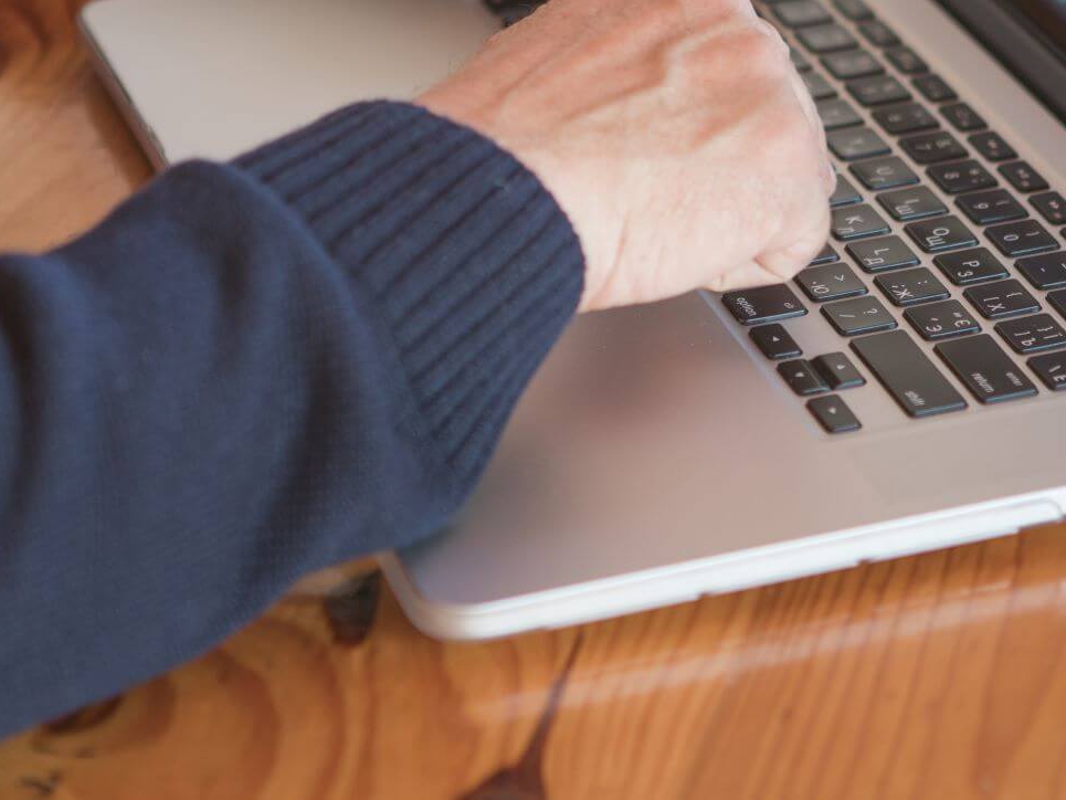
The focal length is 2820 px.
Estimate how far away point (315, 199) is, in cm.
74.9
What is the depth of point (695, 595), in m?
0.756
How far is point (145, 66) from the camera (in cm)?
97.6
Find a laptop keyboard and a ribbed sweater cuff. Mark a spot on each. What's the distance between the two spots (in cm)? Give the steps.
Laptop keyboard: at (927, 230), depth ≈ 87.1 cm
Ribbed sweater cuff: at (439, 256), depth ≈ 74.5 cm
Difference in the image plane ≈ 14.7 cm
Depth difference = 87.1 − 74.5 = 12.6 cm
Distance = √(difference in the image plane² + depth difference²) = √(14.7² + 12.6²) = 19.4 cm
